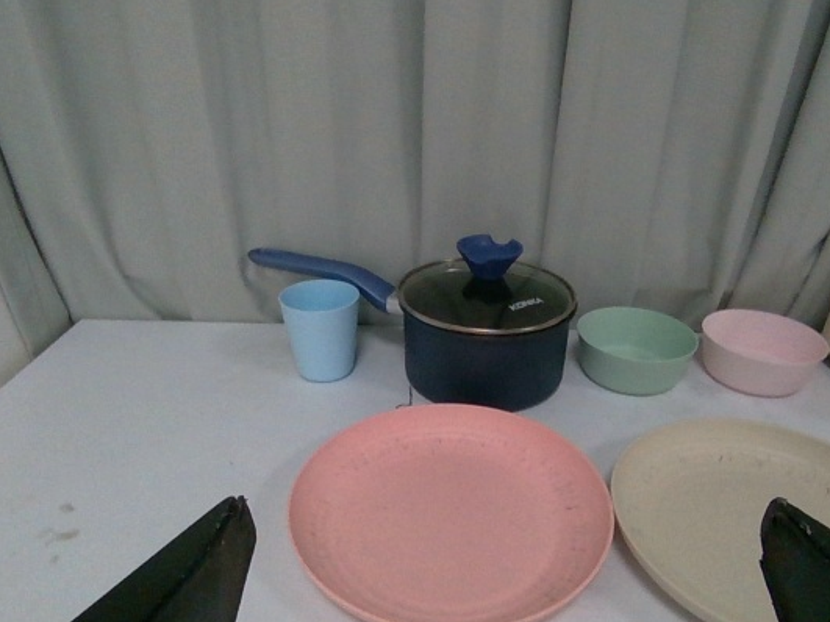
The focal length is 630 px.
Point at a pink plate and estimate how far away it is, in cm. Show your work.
Pixel: (450, 518)
Opposite edges: (288, 523), (613, 523)
Size in the image = 613 - 288 = 325 px
Actual size ≈ 21.9 cm
Distance = focal length * actual size / size in the image = 630 * 21.9 / 325 = 42.5 cm
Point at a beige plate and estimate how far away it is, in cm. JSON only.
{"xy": [751, 510], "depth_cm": 46.3}
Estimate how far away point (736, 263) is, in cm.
66.3
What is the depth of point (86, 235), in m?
0.640
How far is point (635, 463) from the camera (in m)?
0.487
